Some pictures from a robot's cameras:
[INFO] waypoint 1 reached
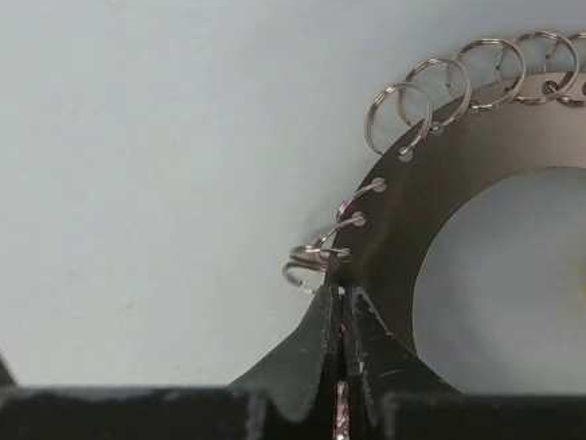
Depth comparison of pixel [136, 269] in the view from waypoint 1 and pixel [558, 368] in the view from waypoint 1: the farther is pixel [136, 269] in the view from waypoint 1.
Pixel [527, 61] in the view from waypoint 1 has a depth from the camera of 15.2 centimeters.
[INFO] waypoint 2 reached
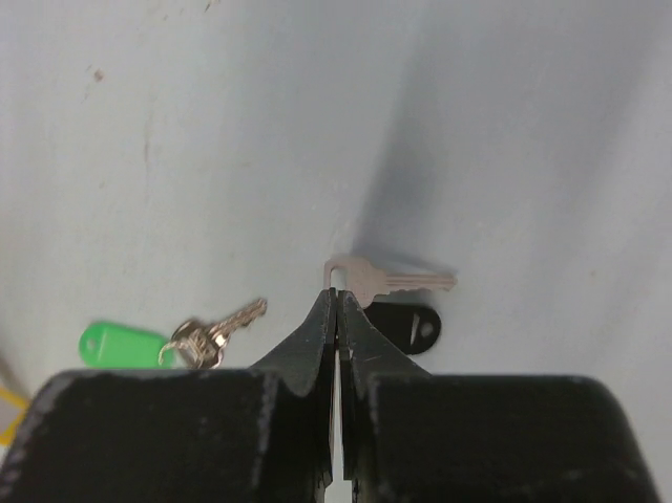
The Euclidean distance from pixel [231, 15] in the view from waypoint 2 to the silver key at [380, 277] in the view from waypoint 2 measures 12.1 centimeters.
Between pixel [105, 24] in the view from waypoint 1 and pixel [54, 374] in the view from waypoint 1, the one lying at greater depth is pixel [54, 374] in the view from waypoint 1.
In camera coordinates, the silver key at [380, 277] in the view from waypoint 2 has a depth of 17.2 centimeters.
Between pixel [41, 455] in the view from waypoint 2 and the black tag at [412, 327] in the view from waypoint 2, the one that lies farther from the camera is the black tag at [412, 327] in the view from waypoint 2.
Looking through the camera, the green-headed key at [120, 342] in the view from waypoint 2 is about 20.1 centimeters away.
